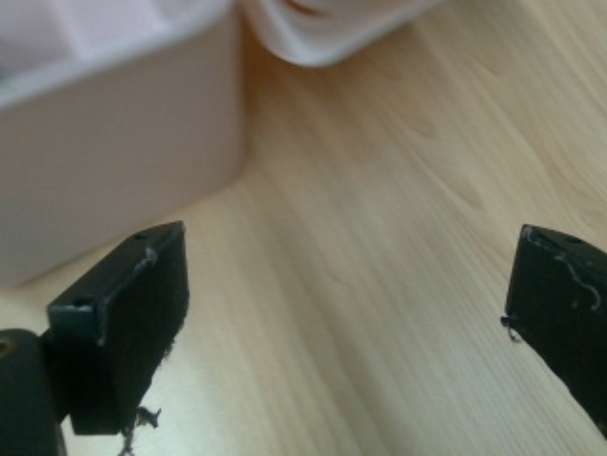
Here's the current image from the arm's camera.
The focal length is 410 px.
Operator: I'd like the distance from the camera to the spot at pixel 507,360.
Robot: The depth of the spot at pixel 507,360 is 8.4 in.
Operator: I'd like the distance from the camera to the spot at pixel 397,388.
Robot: The depth of the spot at pixel 397,388 is 8.0 in.
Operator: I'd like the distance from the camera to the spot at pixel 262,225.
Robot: The depth of the spot at pixel 262,225 is 8.6 in.
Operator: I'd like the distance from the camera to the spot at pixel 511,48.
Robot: The depth of the spot at pixel 511,48 is 10.4 in.
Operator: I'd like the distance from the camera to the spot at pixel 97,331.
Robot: The depth of the spot at pixel 97,331 is 2.5 in.
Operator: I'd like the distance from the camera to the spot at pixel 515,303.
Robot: The depth of the spot at pixel 515,303 is 3.7 in.
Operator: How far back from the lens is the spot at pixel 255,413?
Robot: In camera coordinates, the spot at pixel 255,413 has a depth of 7.7 in.
